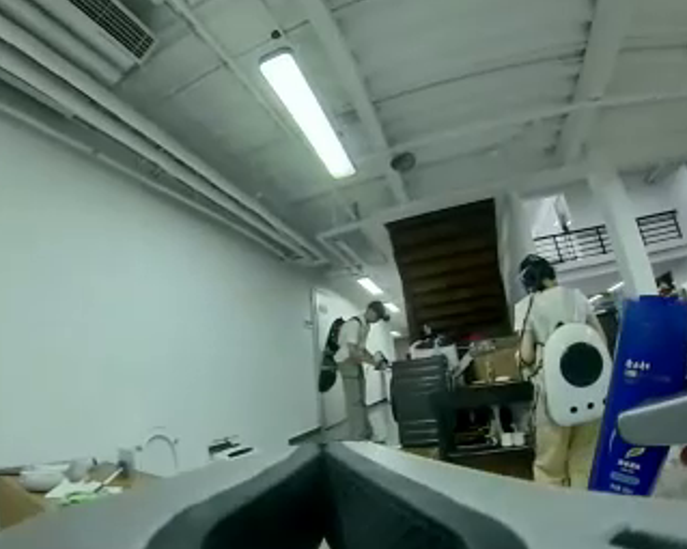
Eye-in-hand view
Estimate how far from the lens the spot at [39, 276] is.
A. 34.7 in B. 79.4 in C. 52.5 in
C
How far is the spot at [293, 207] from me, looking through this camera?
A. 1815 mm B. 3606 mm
B
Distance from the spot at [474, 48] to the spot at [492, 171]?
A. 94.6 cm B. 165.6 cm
B
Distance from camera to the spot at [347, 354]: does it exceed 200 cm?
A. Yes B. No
A
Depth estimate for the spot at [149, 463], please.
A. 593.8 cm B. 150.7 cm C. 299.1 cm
B
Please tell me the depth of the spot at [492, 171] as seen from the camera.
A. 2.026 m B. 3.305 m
B
